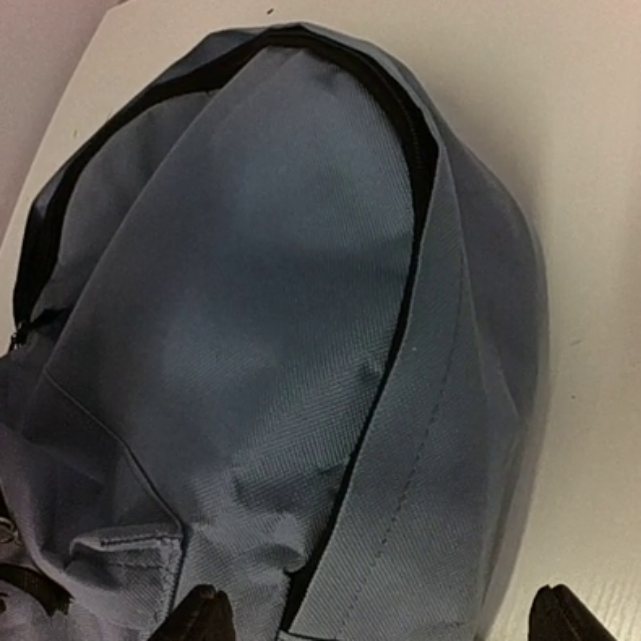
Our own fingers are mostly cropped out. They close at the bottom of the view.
- How far to the left or right of where the gripper is pointing is the black zip near 39,253 (inches)?
- 8.7 inches to the left
- Along the approach axis only, how far from the fingertips to the black zip near 39,253 (inches)?
- 8.9 inches
- which way to nudge the arm for the bag near 263,387, left or right
- left
- The bag near 263,387: how far in front of the fingers, along the direction the hand points (inches)?
- 2.9 inches
